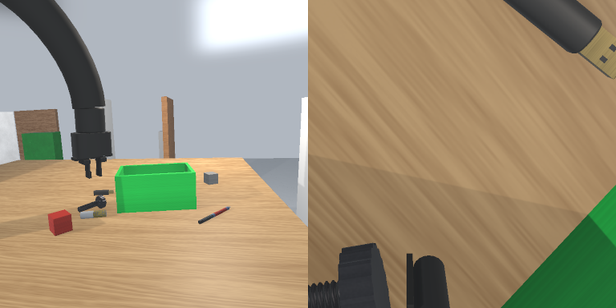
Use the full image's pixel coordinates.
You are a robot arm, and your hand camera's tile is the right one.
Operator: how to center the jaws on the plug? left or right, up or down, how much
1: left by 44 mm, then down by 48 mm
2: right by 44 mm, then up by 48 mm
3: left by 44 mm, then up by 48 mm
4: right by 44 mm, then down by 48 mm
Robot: 2
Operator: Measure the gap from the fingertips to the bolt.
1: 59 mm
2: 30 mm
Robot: 1
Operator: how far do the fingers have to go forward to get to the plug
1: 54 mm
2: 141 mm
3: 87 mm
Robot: 1
